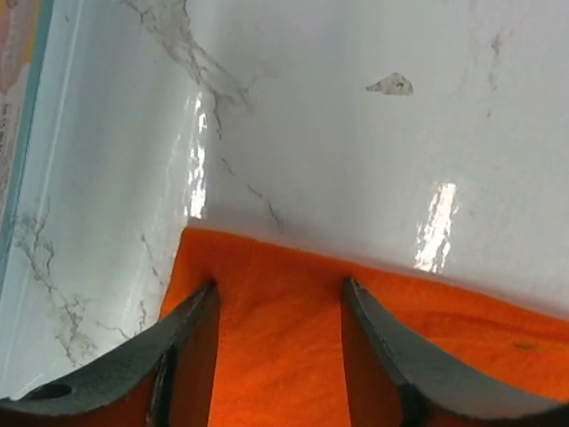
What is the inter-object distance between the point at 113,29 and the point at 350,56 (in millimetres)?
61

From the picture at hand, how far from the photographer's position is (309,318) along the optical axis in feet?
0.507

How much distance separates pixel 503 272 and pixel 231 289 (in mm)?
81

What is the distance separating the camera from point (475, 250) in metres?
0.148

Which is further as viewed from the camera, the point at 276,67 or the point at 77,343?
the point at 77,343

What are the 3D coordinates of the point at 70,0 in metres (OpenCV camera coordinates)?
(-0.053, -0.053, 0.128)

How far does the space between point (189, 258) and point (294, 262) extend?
3.1cm

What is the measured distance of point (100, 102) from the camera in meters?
0.137

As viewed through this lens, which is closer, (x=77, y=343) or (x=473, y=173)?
(x=473, y=173)

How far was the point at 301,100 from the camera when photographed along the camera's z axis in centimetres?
13.5

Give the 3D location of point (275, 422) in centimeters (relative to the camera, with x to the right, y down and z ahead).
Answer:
(-0.3, 7.1, 17.0)

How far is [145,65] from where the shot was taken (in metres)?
0.133

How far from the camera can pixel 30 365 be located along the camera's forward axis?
0.549ft

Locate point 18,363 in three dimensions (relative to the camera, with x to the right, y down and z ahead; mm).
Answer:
(-89, 50, 167)

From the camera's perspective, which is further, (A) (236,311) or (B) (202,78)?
(A) (236,311)

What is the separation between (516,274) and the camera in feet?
0.492

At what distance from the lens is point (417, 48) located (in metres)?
0.129

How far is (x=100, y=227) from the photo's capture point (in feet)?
0.490

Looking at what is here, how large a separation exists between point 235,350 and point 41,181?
0.251ft

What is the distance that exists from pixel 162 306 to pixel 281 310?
1.47 inches
